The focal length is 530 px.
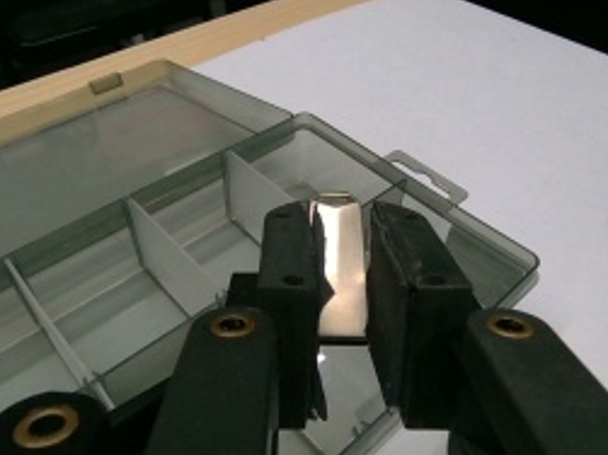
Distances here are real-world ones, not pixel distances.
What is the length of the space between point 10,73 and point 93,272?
0.93 m

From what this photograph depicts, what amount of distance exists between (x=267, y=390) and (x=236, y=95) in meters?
0.25

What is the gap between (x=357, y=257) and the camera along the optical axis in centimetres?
10.6

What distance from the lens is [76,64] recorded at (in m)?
0.97

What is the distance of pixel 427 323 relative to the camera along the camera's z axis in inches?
3.10

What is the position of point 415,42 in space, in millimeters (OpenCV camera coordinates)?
(85, -142, 408)

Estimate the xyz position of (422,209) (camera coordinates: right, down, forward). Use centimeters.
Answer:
(5.0, -0.8, 22.3)

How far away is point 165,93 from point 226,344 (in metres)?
0.29

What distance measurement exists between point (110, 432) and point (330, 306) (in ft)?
0.16

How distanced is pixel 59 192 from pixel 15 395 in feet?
0.36

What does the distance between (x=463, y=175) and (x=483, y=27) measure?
7.92 inches

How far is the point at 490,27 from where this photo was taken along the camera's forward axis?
0.43 metres

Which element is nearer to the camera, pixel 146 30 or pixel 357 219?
pixel 357 219

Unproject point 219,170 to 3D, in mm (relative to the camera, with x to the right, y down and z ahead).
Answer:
(-38, -25, 237)

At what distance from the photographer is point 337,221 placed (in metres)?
0.11

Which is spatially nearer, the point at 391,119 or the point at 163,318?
the point at 163,318

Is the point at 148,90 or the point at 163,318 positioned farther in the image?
the point at 148,90

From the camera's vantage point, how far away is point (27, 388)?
191 mm

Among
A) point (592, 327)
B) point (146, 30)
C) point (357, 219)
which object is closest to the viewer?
point (357, 219)

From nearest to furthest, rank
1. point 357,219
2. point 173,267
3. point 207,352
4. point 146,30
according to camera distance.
1. point 207,352
2. point 357,219
3. point 173,267
4. point 146,30

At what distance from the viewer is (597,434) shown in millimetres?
52

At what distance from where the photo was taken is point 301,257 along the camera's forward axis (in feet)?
0.29

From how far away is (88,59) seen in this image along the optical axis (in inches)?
38.51
